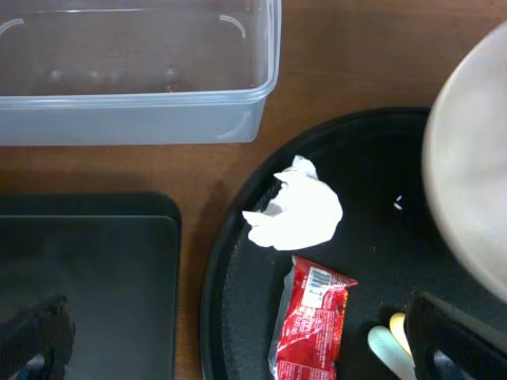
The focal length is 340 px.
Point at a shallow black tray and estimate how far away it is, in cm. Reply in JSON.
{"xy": [4, 251], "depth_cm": 29.4}
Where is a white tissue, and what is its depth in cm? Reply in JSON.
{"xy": [296, 225], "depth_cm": 25.6}
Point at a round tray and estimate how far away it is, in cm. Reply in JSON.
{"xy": [387, 249], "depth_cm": 29.2}
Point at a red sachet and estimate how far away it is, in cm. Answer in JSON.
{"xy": [310, 320], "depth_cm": 26.2}
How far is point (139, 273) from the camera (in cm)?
28.7
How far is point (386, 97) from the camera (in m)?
0.342
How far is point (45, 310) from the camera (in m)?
0.083
